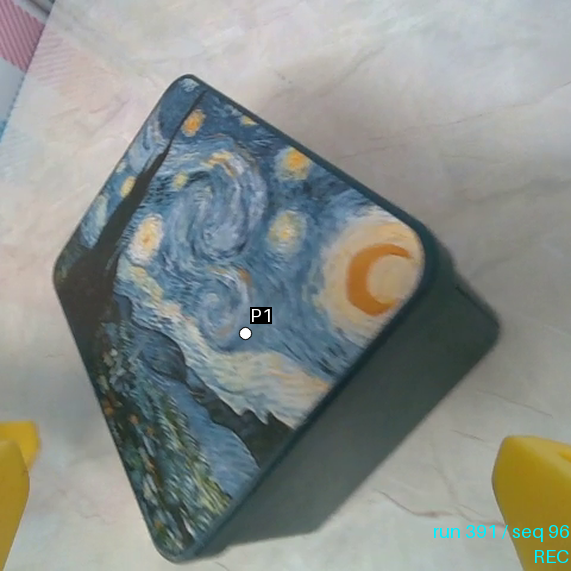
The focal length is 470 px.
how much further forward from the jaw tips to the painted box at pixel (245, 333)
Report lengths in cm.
6.0

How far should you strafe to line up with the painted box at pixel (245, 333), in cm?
left: 0.4

